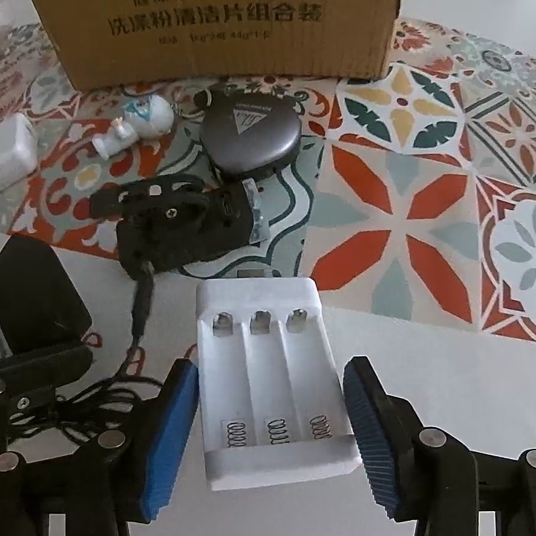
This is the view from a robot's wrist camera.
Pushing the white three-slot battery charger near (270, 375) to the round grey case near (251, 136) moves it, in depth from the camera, farther
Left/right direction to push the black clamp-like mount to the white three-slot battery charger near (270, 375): right.
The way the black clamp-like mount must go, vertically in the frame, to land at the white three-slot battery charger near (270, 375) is down.
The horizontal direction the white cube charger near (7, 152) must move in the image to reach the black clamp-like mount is right.
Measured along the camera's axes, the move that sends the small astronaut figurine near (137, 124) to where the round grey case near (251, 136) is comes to 0.068 m to the right, 0.018 m down and 0.019 m back.
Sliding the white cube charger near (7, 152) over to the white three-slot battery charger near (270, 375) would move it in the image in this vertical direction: down.
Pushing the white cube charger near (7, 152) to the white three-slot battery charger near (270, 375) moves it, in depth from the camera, closer
